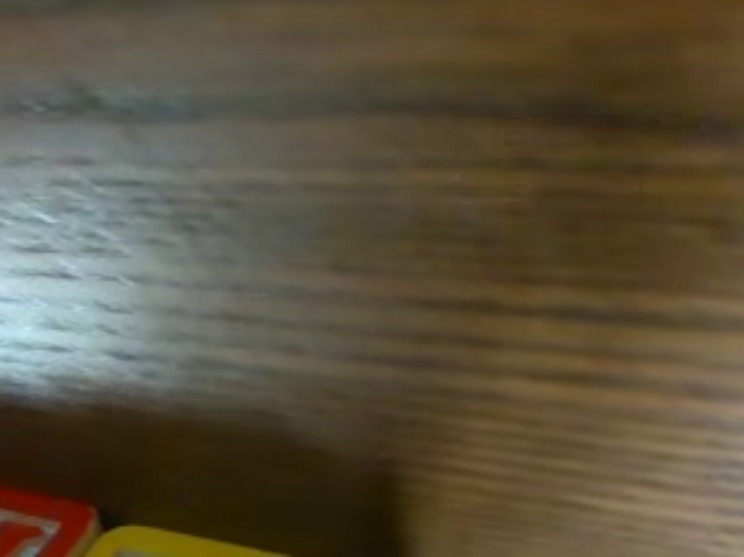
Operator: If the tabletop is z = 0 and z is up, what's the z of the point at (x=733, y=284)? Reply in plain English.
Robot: Measured up from the tabletop, the point at (x=733, y=284) is at 0.0 cm.
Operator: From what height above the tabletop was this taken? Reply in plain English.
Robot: The lens's height over the tabletop is 6.0 cm.
